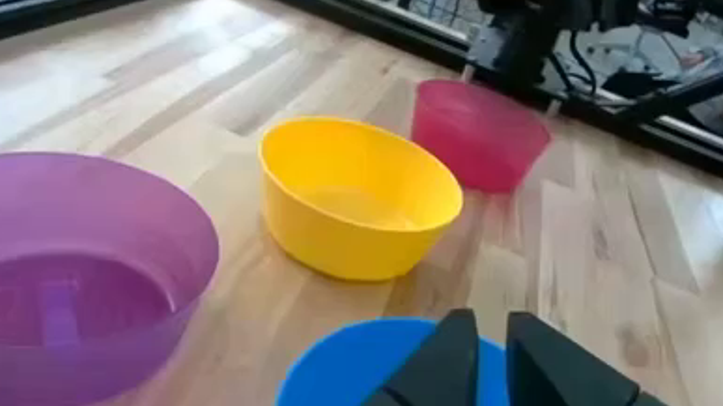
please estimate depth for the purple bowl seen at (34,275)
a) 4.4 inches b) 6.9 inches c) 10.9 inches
c) 10.9 inches
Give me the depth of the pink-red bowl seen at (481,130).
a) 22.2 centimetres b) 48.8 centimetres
b) 48.8 centimetres
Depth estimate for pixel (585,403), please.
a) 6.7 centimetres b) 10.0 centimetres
a) 6.7 centimetres
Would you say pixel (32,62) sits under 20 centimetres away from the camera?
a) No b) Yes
a) No
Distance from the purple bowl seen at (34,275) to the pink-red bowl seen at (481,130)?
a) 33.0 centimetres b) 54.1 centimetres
a) 33.0 centimetres
